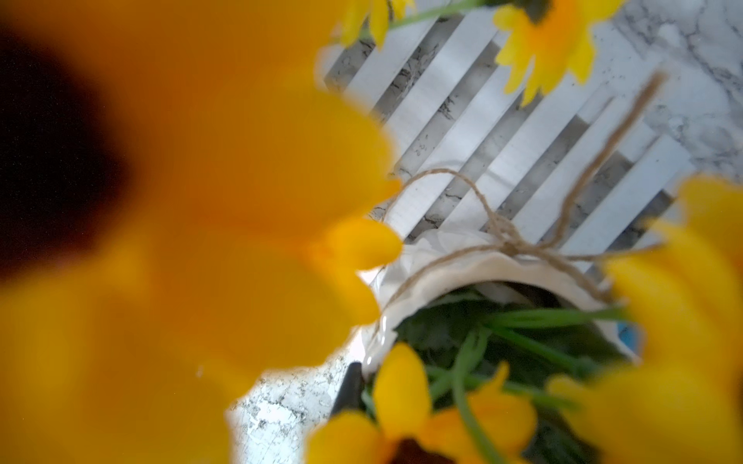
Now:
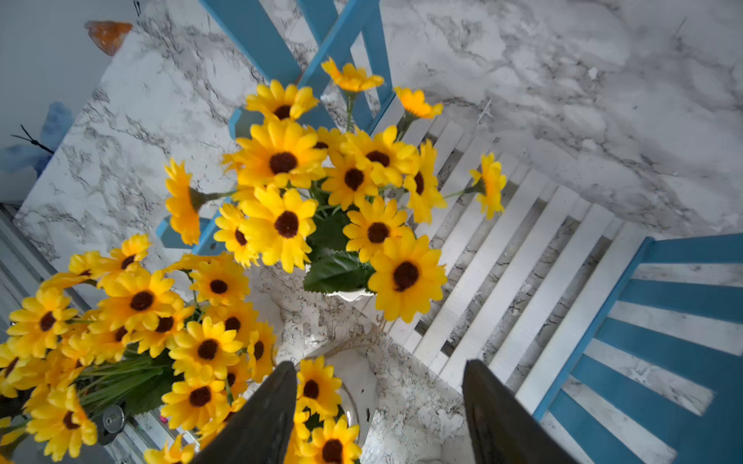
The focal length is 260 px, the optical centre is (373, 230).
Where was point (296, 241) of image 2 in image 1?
moved
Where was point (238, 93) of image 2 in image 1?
out of view
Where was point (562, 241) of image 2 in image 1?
[597, 194]
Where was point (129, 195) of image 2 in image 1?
out of view
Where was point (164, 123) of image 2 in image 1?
out of view
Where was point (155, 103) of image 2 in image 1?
out of view
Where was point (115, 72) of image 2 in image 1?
out of view
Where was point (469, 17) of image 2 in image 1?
out of view
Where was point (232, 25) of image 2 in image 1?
out of view
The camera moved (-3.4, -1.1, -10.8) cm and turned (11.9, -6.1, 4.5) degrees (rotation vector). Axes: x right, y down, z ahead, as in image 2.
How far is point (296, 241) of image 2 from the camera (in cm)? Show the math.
Same point in image 1: it moved, so can't triangulate
Depth by eye ≈ 11.4 cm
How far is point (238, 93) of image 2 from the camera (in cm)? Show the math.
Same point in image 1: out of view, so can't triangulate
Depth by eye ≈ 34.7 cm
